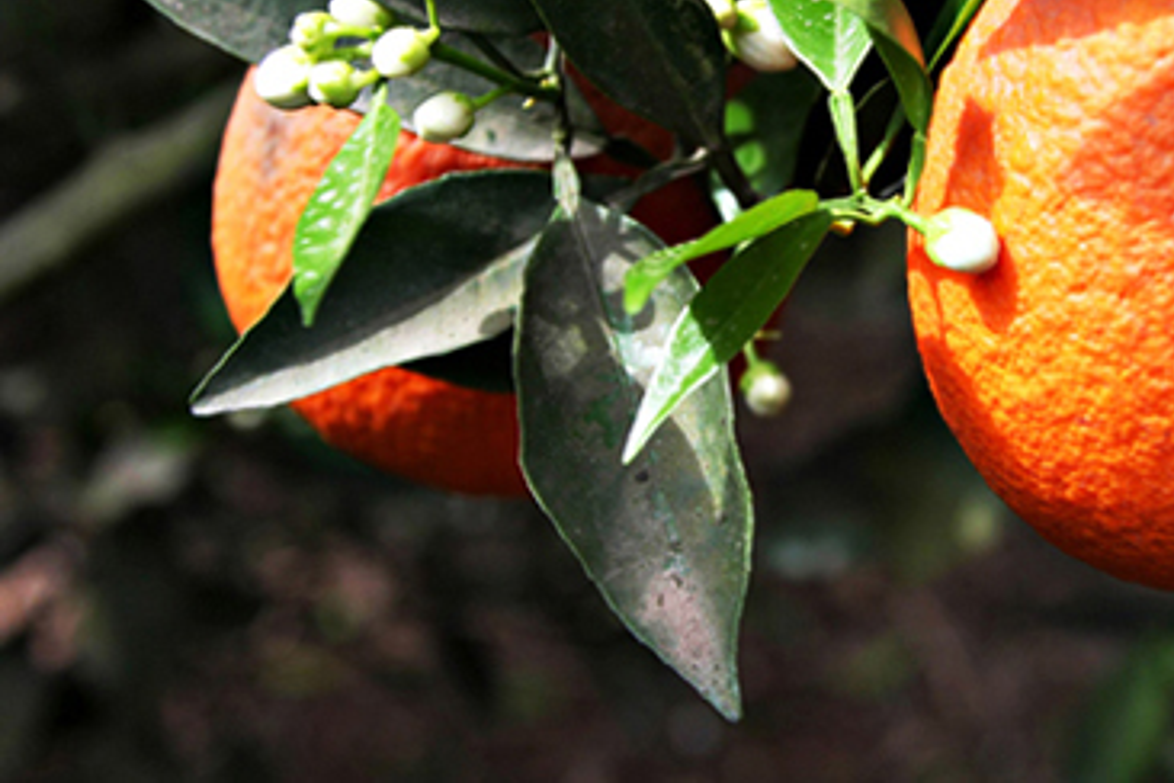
gripper opening for the green leaf located at (672, 486) - 2.6 centimeters
the green leaf located at (672, 486) len - 6.4 centimeters
the green leaf located at (672, 486) distance from lens - 25.7 centimeters
